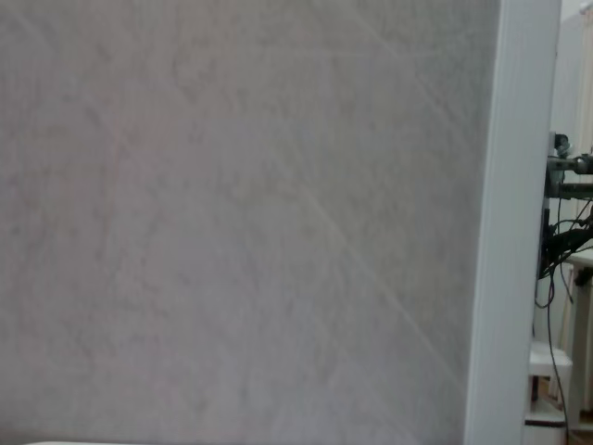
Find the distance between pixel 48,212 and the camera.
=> The distance from the camera to pixel 48,212 is 0.550 meters.
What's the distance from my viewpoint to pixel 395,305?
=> The distance from the camera to pixel 395,305 comes out to 0.580 meters.
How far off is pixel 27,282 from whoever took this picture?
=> The z-distance from the camera to pixel 27,282 is 0.549 meters.
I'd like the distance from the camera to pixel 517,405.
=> Measured from the camera, pixel 517,405 is 0.592 meters away.
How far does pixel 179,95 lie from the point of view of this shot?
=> Pixel 179,95 is at a depth of 0.560 meters.
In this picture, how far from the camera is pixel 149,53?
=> The depth of pixel 149,53 is 0.559 meters.
